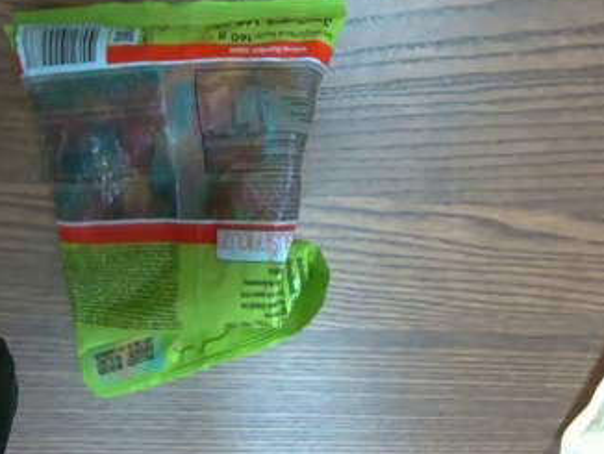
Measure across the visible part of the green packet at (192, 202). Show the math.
Physical size ~ 15.9 cm
Edges: (174, 4), (208, 366)
Size in pixels = sqrt((208 - 174)**2 + (366 - 4)**2) = 364 px
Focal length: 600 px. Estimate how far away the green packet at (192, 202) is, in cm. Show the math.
Distance = focal length * physical size / size in pixels = 600 * 15.9 / 364 = 26.2 cm
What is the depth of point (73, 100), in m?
0.248
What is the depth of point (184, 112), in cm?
24.6
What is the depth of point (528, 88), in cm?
30.6
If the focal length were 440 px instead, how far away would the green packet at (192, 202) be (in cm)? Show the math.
Distance = focal length * physical size / size in pixels = 440 * 15.9 / 364 = 19.2 cm
